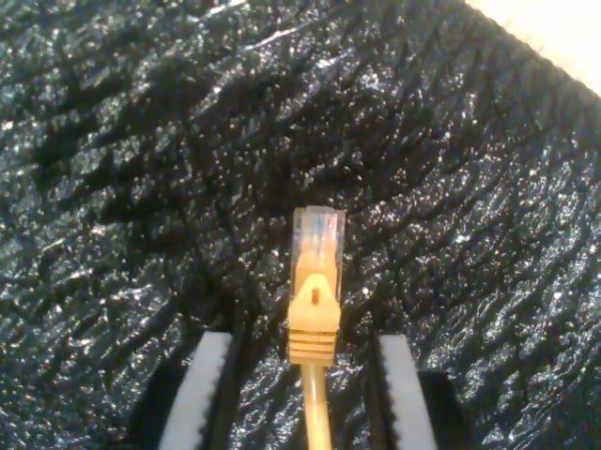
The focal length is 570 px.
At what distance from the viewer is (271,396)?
0.157 meters

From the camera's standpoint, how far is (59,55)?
0.120 m

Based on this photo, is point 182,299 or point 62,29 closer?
point 62,29

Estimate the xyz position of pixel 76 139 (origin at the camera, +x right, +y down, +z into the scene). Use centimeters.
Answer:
(-5.1, -1.8, 12.6)

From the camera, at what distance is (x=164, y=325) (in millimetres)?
145

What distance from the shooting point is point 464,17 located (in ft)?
0.444

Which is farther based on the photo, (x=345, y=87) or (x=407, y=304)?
(x=407, y=304)

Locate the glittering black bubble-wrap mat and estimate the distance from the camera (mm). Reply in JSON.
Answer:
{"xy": [142, 169], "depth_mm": 131}

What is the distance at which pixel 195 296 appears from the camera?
0.144 m

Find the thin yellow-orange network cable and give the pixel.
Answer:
(312,328)

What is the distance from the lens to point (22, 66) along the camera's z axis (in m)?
0.120

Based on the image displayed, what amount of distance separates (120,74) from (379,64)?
0.058 metres

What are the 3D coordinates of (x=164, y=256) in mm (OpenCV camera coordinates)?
(-35, 8, 139)

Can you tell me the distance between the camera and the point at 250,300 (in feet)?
0.481

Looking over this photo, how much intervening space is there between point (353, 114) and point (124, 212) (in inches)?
2.30

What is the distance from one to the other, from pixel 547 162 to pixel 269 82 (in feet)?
0.246

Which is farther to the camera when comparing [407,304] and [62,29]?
[407,304]

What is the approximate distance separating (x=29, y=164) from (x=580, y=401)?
0.543 feet

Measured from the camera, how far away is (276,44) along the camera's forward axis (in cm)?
12.8
